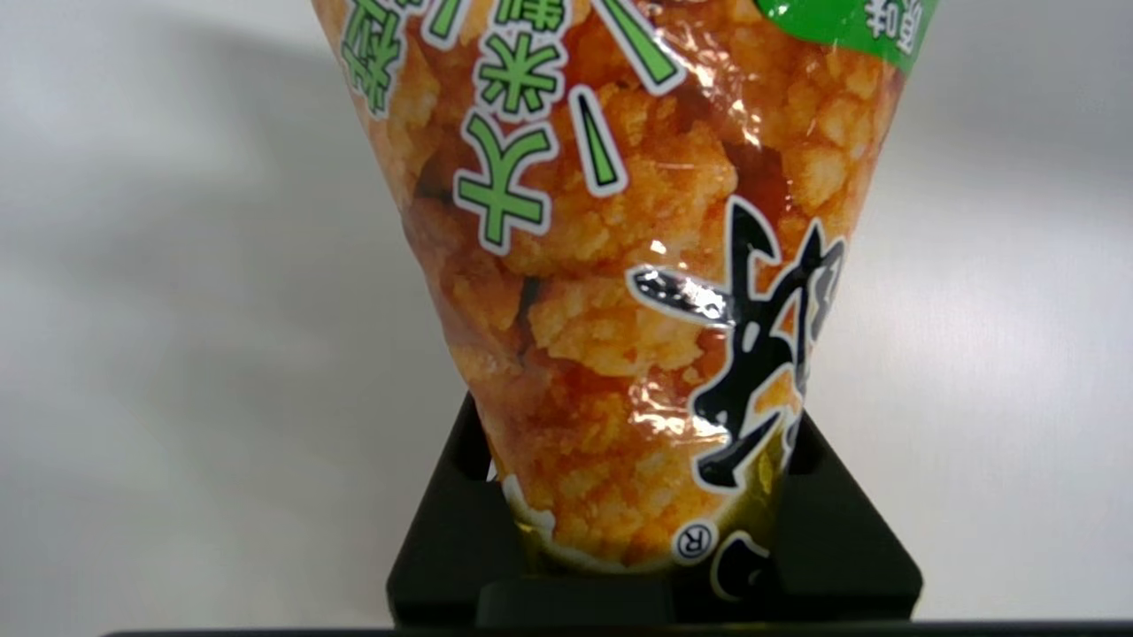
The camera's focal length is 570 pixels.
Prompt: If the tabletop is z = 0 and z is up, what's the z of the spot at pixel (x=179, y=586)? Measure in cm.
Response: Its height is 0.0 cm.

